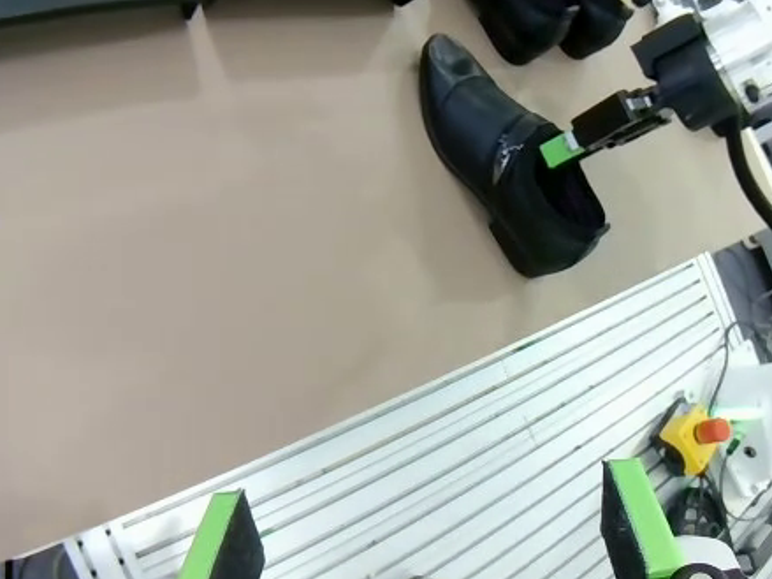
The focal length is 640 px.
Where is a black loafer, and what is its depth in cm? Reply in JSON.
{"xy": [598, 25], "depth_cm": 70.9}
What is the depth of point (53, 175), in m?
0.43
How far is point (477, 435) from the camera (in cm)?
73.0
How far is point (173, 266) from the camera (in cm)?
46.6
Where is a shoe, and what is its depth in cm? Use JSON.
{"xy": [544, 212], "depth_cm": 57.4}
